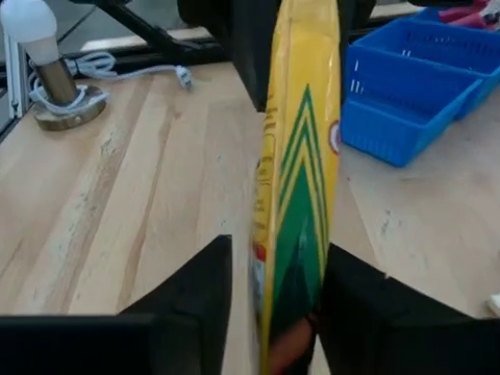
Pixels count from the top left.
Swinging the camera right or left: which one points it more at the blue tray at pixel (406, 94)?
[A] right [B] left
[A]
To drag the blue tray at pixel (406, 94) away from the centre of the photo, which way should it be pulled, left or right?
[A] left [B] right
[B]
